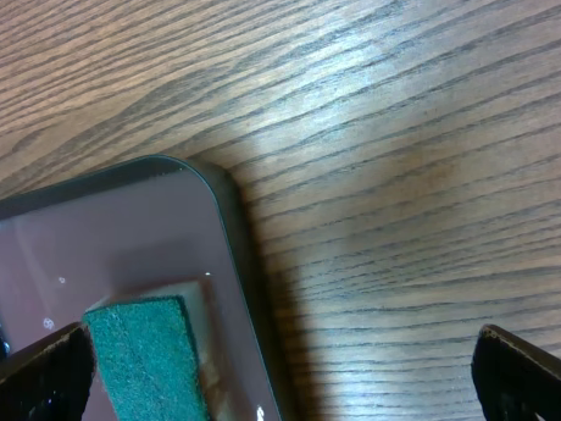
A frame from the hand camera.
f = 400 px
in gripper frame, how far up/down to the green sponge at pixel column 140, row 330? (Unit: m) For the arm to point straight at the green sponge at pixel column 140, row 330, its up/down shift in the gripper's own frame is 0.057 m down.
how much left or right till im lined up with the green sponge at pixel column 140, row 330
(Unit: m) Measured left/right from the fingertips, the green sponge at pixel column 140, row 330 sits 0.064 m to the left.
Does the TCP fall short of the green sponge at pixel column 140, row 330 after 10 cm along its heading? no
